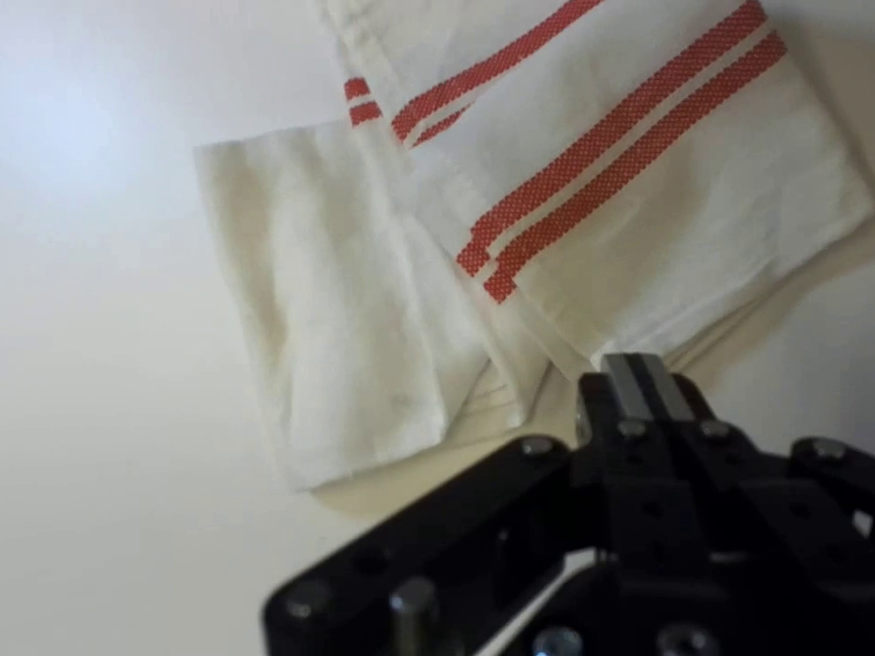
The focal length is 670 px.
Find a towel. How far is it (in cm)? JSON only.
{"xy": [583, 176], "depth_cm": 24.2}
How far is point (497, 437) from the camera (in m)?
0.264
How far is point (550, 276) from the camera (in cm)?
24.8
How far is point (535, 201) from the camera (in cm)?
24.3
